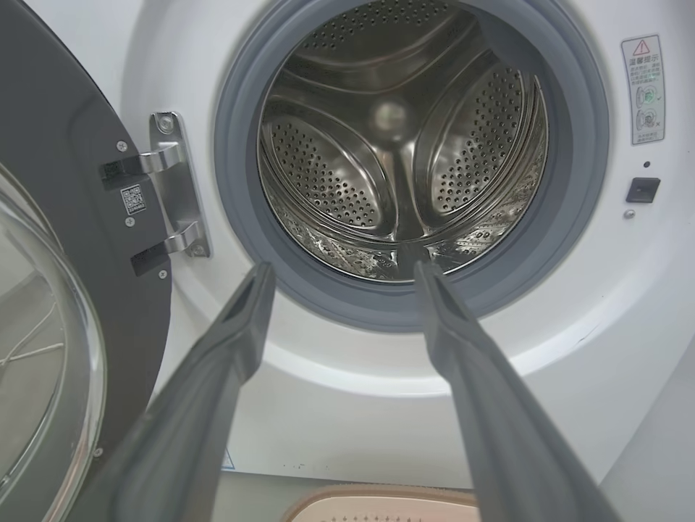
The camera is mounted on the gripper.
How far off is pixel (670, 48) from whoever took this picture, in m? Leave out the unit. 0.240
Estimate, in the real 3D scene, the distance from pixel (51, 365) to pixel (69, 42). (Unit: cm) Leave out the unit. 24.4
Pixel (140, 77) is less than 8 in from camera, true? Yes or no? No.
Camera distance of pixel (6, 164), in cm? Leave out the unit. 20.0
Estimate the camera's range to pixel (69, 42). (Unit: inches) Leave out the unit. 10.4
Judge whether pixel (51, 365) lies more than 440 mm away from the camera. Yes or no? No.
